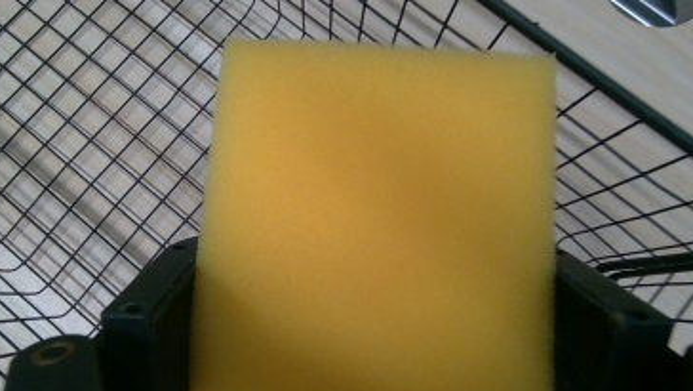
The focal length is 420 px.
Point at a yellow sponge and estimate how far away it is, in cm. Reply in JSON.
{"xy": [377, 250], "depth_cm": 7.5}
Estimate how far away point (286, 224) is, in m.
0.075
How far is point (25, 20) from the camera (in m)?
0.175
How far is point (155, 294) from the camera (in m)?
0.069
